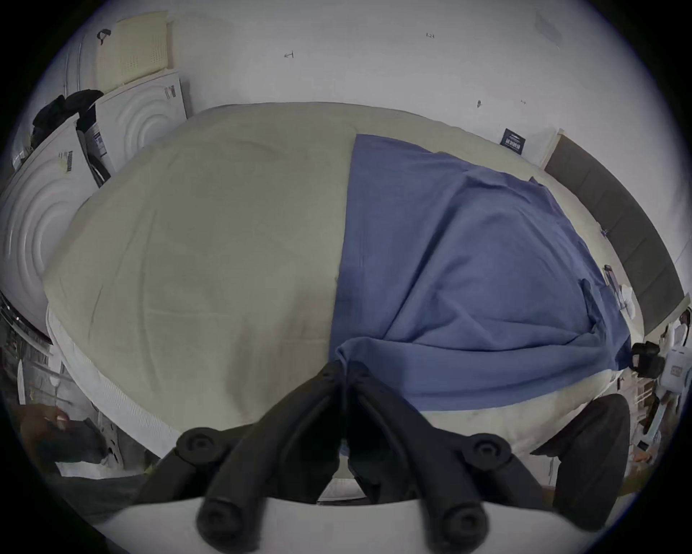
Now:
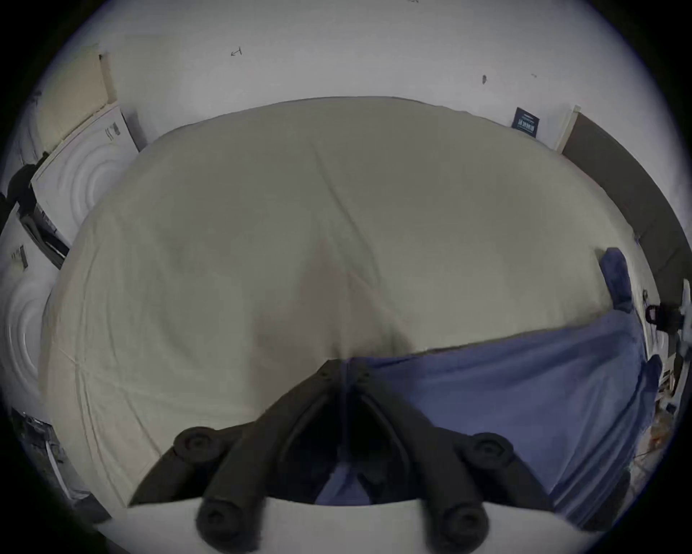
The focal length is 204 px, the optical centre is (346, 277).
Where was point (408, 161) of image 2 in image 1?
[409, 141]
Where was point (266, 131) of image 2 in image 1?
[320, 116]
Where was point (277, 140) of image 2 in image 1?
[331, 121]
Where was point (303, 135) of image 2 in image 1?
[347, 122]
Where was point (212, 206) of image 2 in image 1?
[301, 138]
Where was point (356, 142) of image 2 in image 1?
[380, 130]
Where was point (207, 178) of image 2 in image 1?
[290, 129]
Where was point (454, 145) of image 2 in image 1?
[440, 141]
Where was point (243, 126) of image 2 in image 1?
[299, 111]
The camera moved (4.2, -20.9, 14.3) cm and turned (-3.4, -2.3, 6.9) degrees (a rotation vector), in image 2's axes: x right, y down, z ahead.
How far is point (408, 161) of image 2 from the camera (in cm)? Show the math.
In image 1: (409, 141)
Lens distortion: too large to triangulate
Depth ~ 23.4 cm
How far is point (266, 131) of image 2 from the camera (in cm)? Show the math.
In image 1: (320, 116)
Lens distortion: too large to triangulate
Depth ~ 32.1 cm
